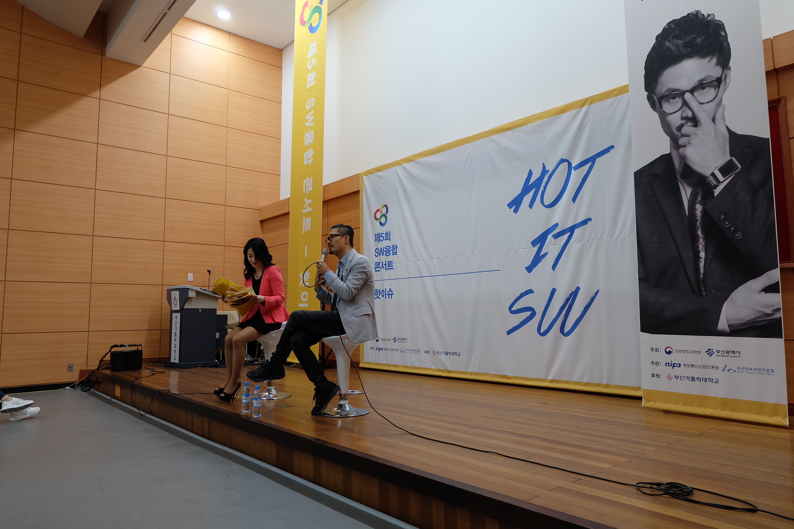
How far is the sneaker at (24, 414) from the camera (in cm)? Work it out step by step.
Edge pixels: (9, 418), (40, 408)
Physical size across the line of sight ~ 31.3 cm
Apparent size = sqrt((40 - 9)**2 + (418 - 408)**2) = 33 px
Focal length ~ 530 px
Distance from the camera = focal length * physical size / apparent size = 530 * 31.3 / 33 = 502.7 cm
